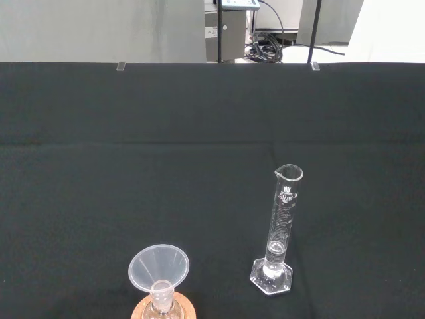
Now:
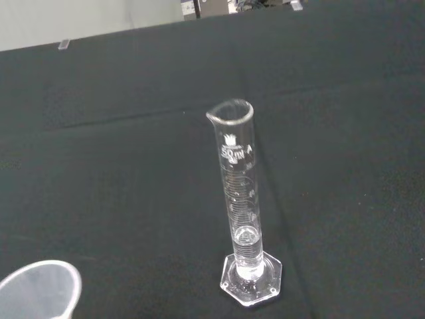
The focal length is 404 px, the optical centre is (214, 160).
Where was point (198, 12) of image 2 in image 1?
[219, 39]
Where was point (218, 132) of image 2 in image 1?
[278, 182]
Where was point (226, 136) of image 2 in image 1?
[285, 187]
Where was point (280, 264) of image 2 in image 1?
[291, 270]
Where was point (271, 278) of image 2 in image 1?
[285, 279]
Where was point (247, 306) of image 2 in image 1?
[268, 294]
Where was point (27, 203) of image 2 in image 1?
[105, 199]
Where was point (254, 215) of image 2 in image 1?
[287, 235]
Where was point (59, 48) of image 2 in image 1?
[117, 69]
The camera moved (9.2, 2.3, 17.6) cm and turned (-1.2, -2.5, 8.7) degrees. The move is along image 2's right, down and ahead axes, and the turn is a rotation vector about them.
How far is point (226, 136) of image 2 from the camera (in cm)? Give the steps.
In image 1: (285, 187)
Lens distortion: small
Corrected for the turn = (285, 187) rotated by (1.2, 2.5, -8.7) degrees = (306, 166)
Disparity in x = 306 − 226 = 80 px
Pixels from centre = 306 − 214 = 92 px
Depth = (focal length × move right − pixels from centre × move ahead) / disparity = (404 × 9.2 − 92 × 17.6) / 80 = (3716.8 − 1619.2) / 80 = 2097.6 / 80 = 26.2 cm
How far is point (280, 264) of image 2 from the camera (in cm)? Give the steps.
In image 1: (291, 270)
Lens distortion: small
Corrected for the turn = (291, 270) rotated by (1.2, 2.5, -8.7) degrees = (324, 248)
Disparity in x = 324 − 280 = 44 px
Pixels from centre = 324 − 214 = 110 px
Depth = (focal length × move right − pixels from centre × move ahead) / disparity = (404 × 9.2 − 110 × 17.6) / 44 = (3716.8 − 1936) / 44 = 1780.8 / 44 = 40.5 cm
